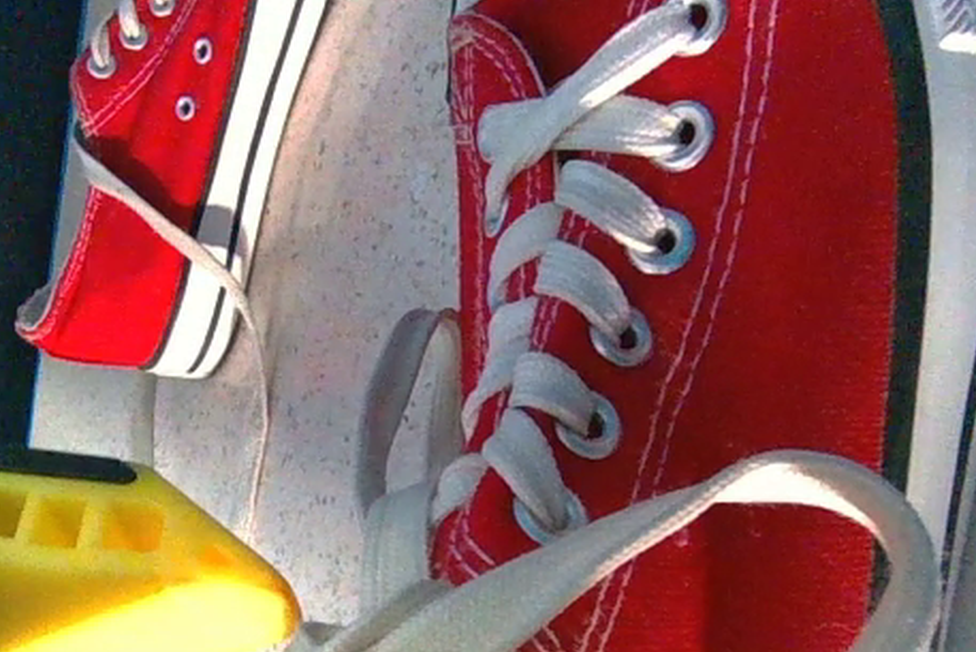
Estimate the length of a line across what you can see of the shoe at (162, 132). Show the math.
Real size ≈ 6.9 cm
Opposite edges: (76, 108), (271, 164)
Size in the image = √((271 - 76)² + (164 - 108)²) = 203 px
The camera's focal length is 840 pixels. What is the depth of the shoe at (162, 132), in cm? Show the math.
Depth = focal length · real size / size in the image = 840 · 6.9 / 203 = 28.6 cm
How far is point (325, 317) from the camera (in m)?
0.27
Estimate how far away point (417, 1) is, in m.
0.24
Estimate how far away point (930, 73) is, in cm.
10.0
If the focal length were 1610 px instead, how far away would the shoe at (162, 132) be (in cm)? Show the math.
Depth = focal length · real size / size in the image = 1610 · 6.9 / 203 = 54.7 cm
